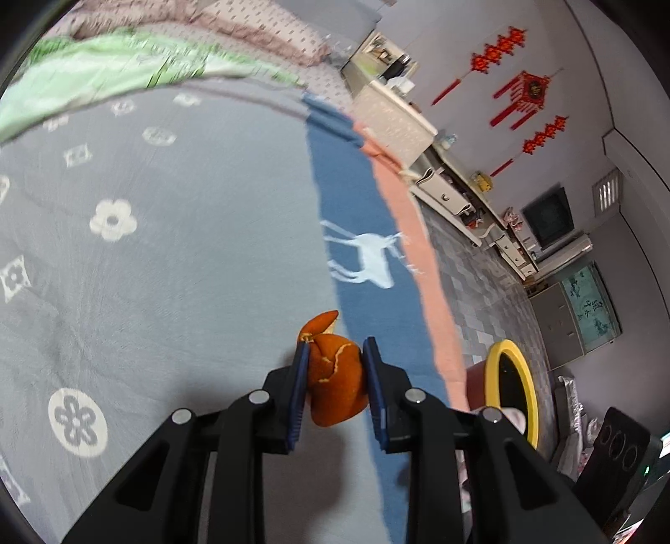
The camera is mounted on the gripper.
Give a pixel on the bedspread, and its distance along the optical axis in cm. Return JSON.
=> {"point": [168, 272], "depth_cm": 16.5}
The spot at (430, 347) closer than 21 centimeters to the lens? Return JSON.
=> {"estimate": false}
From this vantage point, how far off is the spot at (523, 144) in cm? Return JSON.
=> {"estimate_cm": 203.5}
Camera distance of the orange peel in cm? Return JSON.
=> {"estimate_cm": 10.3}
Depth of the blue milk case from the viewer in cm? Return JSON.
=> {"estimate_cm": null}
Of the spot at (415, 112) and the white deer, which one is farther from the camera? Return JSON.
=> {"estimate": "spot at (415, 112)"}
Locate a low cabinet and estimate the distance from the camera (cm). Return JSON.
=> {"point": [461, 201], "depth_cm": 202.1}
